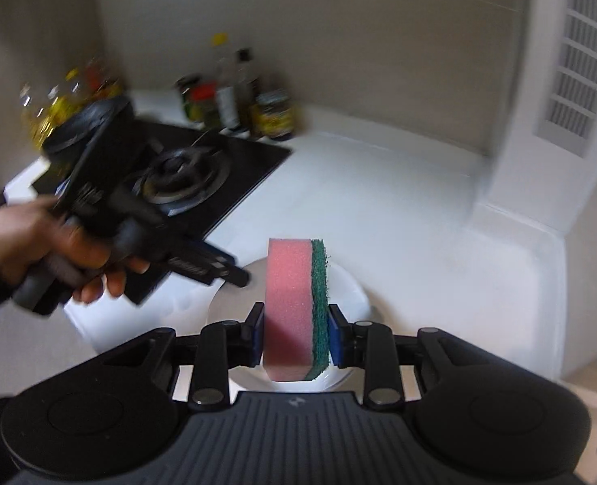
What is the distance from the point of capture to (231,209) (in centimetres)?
42.4

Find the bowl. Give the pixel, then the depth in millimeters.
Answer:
[345, 291], 279 millimeters

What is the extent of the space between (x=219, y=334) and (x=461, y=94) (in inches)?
17.94

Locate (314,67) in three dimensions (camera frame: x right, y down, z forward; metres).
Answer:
(0.030, -0.332, 0.443)

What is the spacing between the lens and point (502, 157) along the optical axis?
0.275 meters

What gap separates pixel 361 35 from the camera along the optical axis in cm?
34.2

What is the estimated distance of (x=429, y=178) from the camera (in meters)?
0.442

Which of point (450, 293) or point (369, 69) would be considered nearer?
point (450, 293)

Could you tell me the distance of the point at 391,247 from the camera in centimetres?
35.2

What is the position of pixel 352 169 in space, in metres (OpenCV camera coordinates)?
(0.097, -0.129, 0.468)

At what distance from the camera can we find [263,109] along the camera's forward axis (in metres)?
0.483

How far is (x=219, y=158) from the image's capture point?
50.2 cm

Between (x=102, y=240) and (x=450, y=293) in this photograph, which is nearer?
(x=102, y=240)

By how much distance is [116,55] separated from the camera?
662 millimetres

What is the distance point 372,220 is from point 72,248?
1.182 feet

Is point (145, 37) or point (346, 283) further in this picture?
point (145, 37)

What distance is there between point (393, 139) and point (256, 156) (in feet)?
0.882

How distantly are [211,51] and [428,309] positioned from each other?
0.681m
